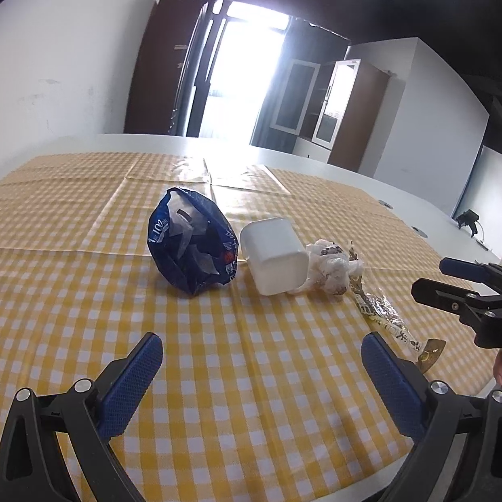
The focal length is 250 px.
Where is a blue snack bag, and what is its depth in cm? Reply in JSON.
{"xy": [192, 239], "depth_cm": 24.3}
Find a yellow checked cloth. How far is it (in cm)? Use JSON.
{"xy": [261, 413], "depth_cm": 16.3}
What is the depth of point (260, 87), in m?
2.807
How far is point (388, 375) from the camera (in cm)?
8.4
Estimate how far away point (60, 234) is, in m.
0.257
